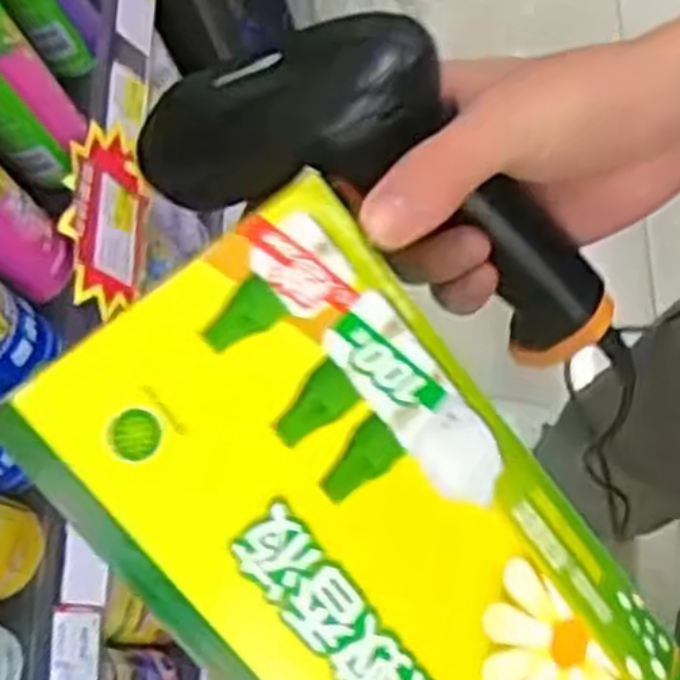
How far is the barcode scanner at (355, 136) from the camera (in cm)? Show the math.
Opposite edges: (148, 112), (612, 321)
Real span ≈ 17.4 cm
Apparent span = sqrt((612 - 148)^2 + (321 - 112)^2) = 509 px
Focal length ≈ 1000 px
Distance from the camera = focal length * real span / apparent span = 1000 * 17.4 / 509 = 34.2 cm
